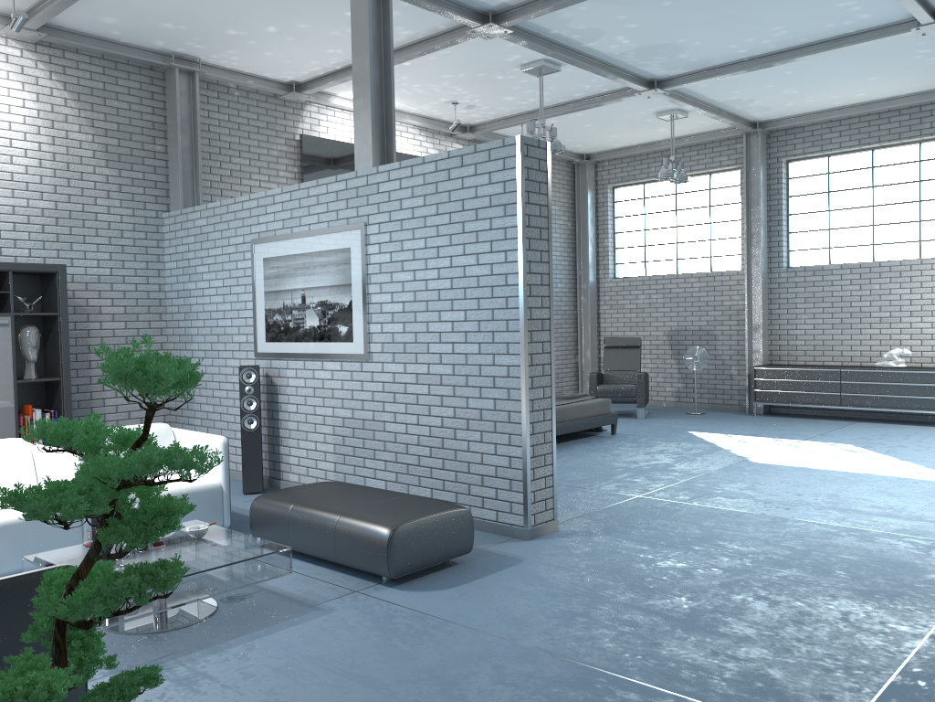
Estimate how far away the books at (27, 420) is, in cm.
665.3
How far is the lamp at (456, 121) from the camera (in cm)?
979.7
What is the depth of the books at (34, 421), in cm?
669.3
